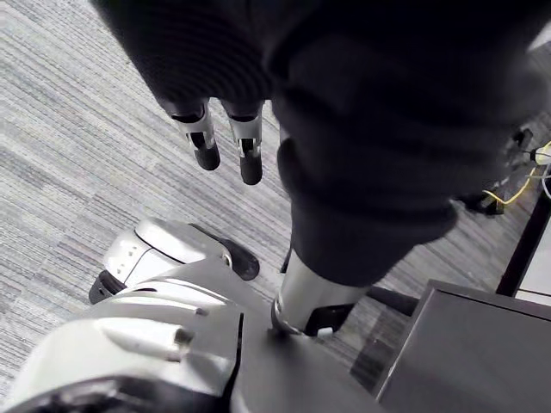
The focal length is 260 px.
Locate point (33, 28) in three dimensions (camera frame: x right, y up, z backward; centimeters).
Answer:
(-47.9, 36.1, -49.6)

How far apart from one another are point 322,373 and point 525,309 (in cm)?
34.5

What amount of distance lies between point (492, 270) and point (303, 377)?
948mm

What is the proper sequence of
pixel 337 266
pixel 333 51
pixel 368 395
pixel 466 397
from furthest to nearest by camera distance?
pixel 466 397 → pixel 368 395 → pixel 337 266 → pixel 333 51

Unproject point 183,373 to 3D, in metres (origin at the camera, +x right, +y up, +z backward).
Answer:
(-0.026, -0.041, -0.069)

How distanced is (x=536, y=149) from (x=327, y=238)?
1.080 meters

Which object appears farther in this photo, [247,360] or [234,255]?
[234,255]

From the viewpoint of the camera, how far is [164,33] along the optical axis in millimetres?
74

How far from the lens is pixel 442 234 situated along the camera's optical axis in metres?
0.067

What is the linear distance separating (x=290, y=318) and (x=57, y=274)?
617 millimetres

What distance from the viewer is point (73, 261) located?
1.719ft

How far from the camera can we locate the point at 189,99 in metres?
0.110

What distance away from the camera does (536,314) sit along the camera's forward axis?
0.965ft

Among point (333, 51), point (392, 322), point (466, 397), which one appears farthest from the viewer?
point (392, 322)

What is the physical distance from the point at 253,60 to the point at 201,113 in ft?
0.275

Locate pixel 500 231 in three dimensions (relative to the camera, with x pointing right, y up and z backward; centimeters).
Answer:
(66.3, -4.8, -80.2)

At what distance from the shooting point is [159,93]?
0.109 meters

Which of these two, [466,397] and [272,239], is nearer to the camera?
[466,397]

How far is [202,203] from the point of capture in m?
0.581

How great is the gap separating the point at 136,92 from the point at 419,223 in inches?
25.19

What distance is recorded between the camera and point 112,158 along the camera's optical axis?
0.537 m

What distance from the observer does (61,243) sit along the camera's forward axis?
1.701ft

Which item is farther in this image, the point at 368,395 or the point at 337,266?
the point at 368,395
